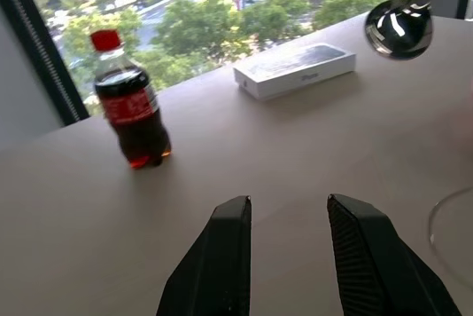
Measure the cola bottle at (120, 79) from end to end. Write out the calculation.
True size ~ 14.0 cm
Opposite edges: (102, 30), (152, 165)
Size in pixels = sqrt((152 - 102)**2 + (165 - 30)**2) = 144 px
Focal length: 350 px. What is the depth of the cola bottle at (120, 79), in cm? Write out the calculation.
Distance = focal length * true size / size in pixels = 350 * 14.0 / 144 = 34.0 cm
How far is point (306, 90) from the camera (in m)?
0.496
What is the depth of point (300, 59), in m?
0.526
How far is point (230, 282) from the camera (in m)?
0.062
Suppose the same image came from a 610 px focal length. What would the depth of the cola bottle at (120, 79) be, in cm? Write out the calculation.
Distance = focal length * true size / size in pixels = 610 * 14.0 / 144 = 59.3 cm
